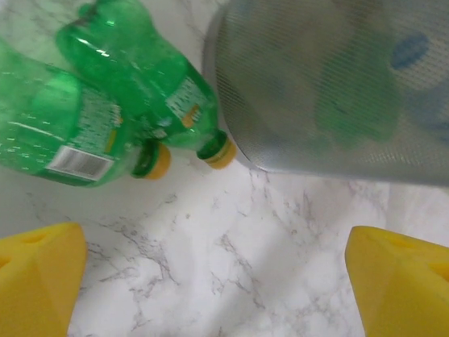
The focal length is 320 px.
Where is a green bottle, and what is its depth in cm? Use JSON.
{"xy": [28, 117], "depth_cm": 14.5}
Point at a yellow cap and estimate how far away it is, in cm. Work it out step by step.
Pixel: (225, 156)
Opposite edges: (211, 166), (234, 145)
Apparent span = √((234 − 211)² + (166 − 145)²) = 31 px
True span ≈ 2.6 cm
Depth = focal length × true span ÷ apparent span = 320 × 2.6 ÷ 31 = 26.8 cm
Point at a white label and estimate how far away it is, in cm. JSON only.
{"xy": [76, 163], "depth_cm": 16.7}
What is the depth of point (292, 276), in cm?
42.5
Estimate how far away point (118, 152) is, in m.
0.183
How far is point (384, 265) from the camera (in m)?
0.074
